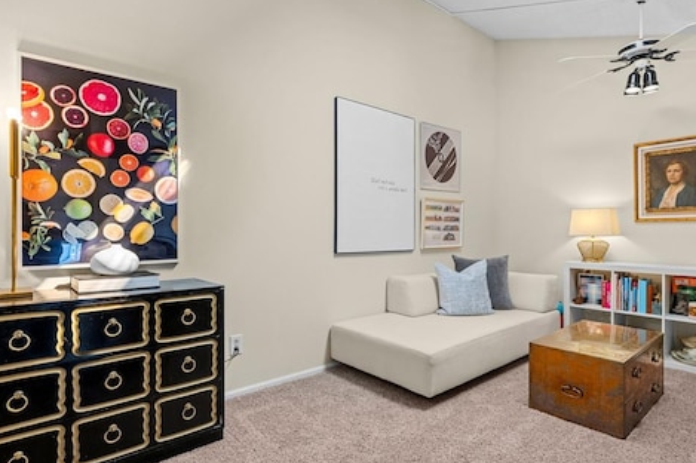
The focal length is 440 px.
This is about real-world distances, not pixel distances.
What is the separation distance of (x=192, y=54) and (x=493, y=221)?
344 cm

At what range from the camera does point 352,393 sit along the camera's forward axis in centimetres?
282

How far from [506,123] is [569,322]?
216cm

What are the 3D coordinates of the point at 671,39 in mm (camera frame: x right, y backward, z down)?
(2011, -2690, -1192)

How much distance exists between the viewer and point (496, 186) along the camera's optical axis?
4.79m

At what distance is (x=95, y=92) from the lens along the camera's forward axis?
7.46ft

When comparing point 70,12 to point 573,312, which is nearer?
point 70,12

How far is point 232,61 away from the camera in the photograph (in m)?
2.77

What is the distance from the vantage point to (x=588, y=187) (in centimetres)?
419

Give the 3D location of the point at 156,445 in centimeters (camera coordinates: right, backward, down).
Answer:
(-86, -203, 97)

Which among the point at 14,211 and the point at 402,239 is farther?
the point at 402,239

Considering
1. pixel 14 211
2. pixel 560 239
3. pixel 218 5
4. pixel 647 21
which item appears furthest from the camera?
pixel 560 239

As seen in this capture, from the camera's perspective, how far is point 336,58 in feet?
10.9

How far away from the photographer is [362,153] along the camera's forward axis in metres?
3.46

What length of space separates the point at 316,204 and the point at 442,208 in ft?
4.88

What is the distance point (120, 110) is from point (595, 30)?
155 inches

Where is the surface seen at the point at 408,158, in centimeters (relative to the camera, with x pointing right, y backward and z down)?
(53, -383, -64)

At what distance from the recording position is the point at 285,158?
3.02 m

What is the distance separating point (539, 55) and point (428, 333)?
10.6ft

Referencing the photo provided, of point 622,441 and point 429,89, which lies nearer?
point 622,441

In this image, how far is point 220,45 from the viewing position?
2.72 m

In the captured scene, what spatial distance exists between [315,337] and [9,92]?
2.20 metres

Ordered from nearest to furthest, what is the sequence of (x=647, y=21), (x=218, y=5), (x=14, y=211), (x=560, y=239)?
(x=14, y=211) → (x=218, y=5) → (x=647, y=21) → (x=560, y=239)
